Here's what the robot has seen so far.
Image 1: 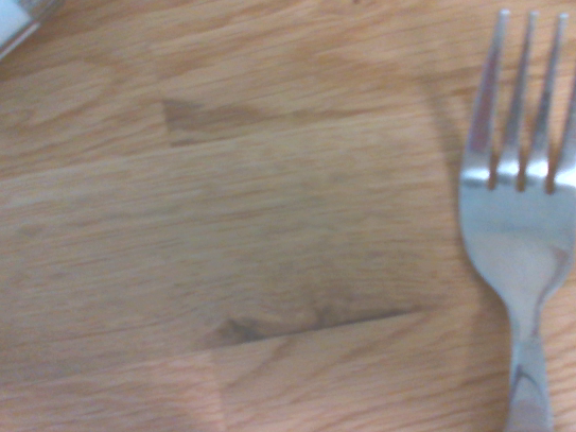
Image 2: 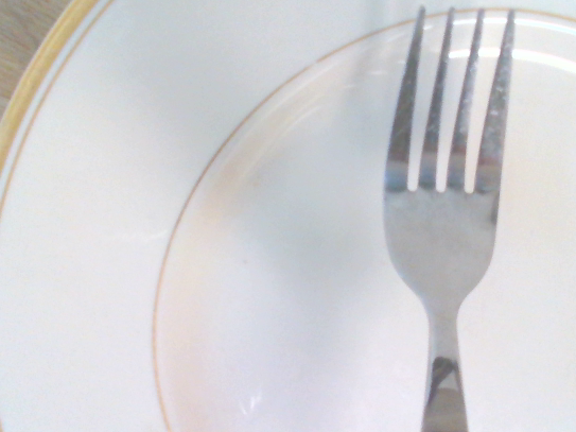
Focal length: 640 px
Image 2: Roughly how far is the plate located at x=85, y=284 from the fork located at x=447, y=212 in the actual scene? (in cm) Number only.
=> 8.7
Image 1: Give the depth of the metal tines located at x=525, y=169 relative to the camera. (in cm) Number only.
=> 15.3
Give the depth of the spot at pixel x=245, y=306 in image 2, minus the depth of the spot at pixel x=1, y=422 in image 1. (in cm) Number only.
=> 2.3
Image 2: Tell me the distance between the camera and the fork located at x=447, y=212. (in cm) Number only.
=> 14.2
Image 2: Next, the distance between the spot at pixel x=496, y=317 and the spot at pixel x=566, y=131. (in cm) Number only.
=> 5.3
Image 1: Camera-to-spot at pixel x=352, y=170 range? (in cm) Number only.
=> 15.7
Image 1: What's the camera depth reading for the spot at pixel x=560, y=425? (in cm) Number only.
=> 14.7
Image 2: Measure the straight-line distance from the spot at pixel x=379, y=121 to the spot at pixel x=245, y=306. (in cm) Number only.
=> 6.0
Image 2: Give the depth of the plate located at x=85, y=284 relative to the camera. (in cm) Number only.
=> 15.5
